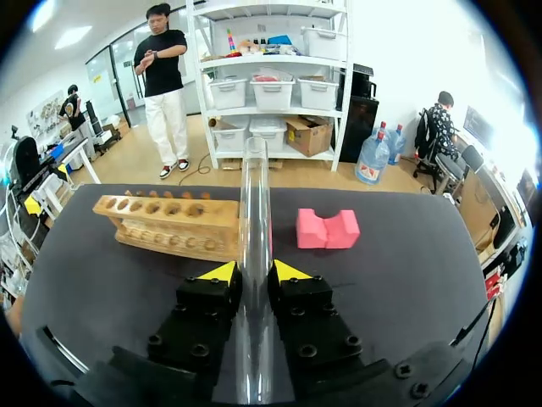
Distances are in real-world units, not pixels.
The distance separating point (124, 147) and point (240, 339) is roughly 11.5 feet.
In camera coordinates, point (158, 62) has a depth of 3.2 feet.
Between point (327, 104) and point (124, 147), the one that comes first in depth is point (327, 104).
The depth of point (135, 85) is 9.7 feet.
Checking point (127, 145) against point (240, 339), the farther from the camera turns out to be point (127, 145).
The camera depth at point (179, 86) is 4.2 feet.
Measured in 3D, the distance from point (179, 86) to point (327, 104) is 4.2 feet.
